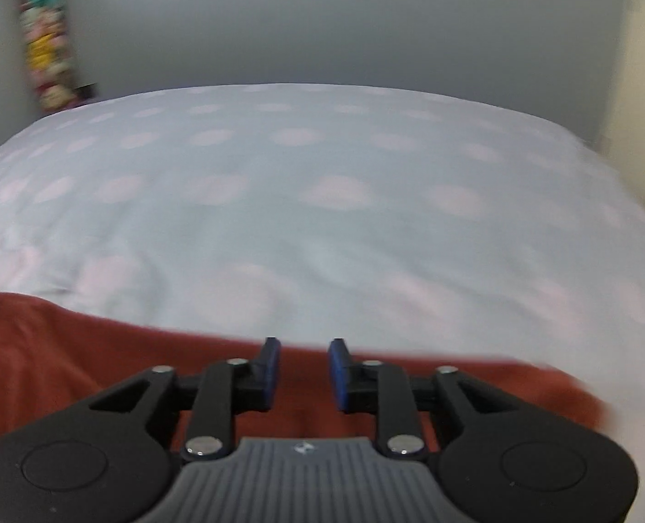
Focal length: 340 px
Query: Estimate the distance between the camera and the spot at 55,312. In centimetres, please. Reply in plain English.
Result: The camera sees the spot at 55,312 at a depth of 23.5 centimeters.
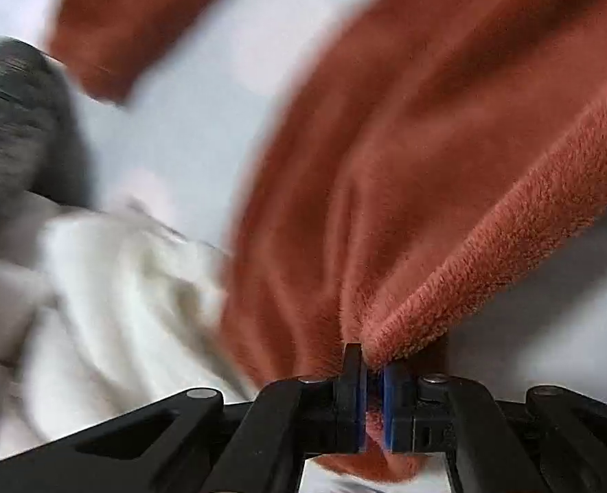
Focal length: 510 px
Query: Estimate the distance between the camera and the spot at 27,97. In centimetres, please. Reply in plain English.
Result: The camera sees the spot at 27,97 at a depth of 33.6 centimeters.
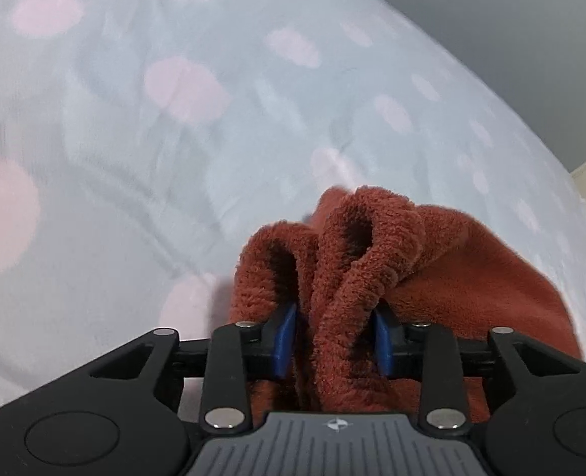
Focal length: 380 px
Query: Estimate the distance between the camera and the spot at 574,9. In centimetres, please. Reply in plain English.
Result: The camera sees the spot at 574,9 at a depth of 109.7 centimeters.
